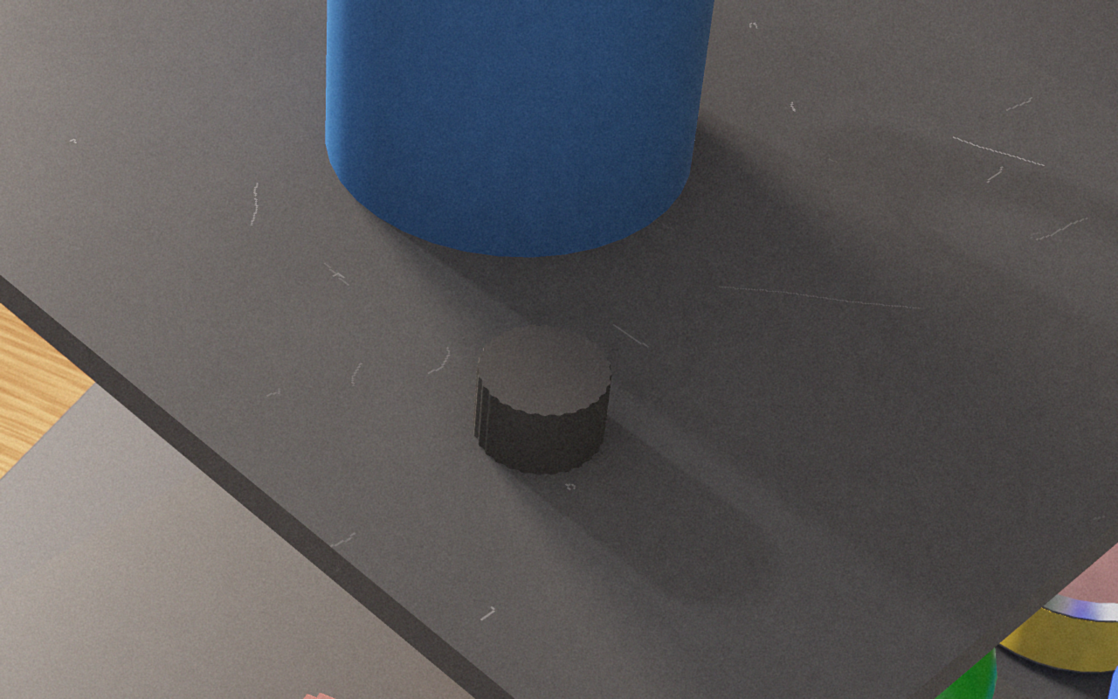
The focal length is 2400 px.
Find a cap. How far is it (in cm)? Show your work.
Pixel: (541, 399)
Opposite edges: (532, 472), (549, 325)
Apparent size = √((549 - 532)² + (472 - 325)²) = 148 px
Actual size ≈ 2.5 cm
Depth = focal length × actual size / apparent size = 2400 × 2.5 / 148 = 40.5 cm
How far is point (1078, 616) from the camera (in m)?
0.80
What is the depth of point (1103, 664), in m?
0.81
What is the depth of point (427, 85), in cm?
41.5
